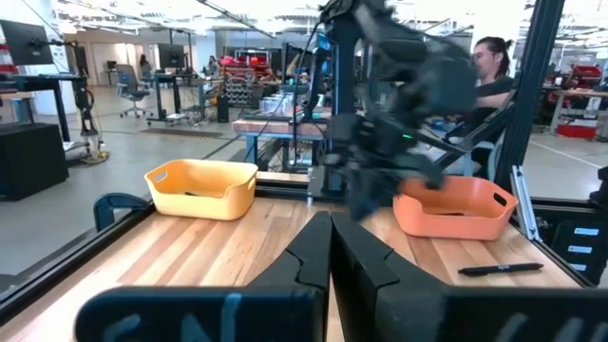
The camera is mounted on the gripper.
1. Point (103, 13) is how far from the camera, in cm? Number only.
427.6
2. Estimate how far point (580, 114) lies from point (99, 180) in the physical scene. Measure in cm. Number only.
632.3
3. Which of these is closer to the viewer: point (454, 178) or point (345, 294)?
point (345, 294)
